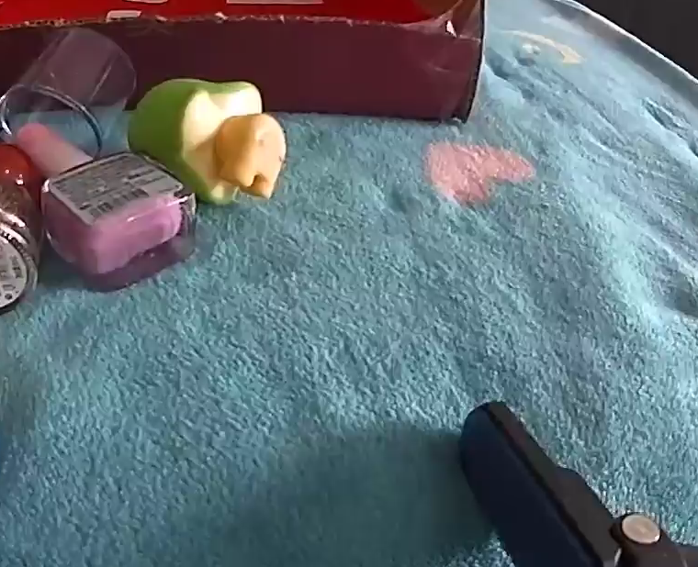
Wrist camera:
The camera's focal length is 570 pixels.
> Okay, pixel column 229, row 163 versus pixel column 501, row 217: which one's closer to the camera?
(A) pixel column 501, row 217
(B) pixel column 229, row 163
(B) pixel column 229, row 163
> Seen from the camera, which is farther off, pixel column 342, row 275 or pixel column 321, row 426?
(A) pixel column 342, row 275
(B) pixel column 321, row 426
(A) pixel column 342, row 275
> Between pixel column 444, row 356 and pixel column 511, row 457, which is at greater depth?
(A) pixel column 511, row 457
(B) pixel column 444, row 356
(B) pixel column 444, row 356
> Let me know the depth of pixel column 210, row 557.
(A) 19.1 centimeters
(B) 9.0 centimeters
(B) 9.0 centimeters
